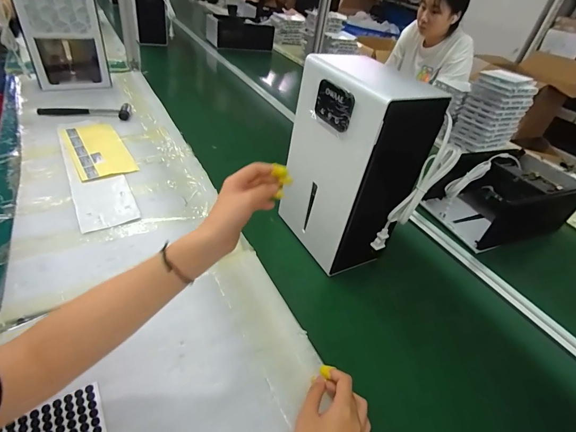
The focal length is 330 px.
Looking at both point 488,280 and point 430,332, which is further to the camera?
point 488,280

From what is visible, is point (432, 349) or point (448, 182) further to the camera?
point (448, 182)

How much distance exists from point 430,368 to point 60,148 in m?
0.959

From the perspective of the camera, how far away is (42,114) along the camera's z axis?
0.946 m

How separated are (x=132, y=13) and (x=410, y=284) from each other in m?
1.621

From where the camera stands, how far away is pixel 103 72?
45.76 inches

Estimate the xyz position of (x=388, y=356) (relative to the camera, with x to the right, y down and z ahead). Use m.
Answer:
(0.183, 0.256, 0.602)

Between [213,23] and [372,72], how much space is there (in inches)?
61.34

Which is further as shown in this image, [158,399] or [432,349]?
[432,349]

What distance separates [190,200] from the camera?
2.390 feet

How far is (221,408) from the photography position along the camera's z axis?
421 millimetres

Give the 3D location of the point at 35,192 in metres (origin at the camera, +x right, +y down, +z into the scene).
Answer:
(-0.530, -0.049, 0.694)

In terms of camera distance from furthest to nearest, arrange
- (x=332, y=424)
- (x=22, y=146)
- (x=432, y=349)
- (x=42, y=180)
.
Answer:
(x=22, y=146) > (x=42, y=180) > (x=432, y=349) > (x=332, y=424)

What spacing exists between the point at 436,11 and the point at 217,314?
59.99 inches

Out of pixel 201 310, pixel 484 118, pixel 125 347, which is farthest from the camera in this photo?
pixel 484 118

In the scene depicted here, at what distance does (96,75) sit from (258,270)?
3.308 ft

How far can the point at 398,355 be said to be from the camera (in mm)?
598

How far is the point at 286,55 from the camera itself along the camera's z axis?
6.688ft

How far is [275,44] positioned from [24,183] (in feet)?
5.772

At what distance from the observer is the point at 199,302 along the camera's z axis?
538 millimetres

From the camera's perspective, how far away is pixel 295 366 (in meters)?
0.469

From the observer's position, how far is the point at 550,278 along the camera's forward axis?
91.9 cm

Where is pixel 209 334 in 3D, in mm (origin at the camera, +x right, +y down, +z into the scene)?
(-118, 179, 498)
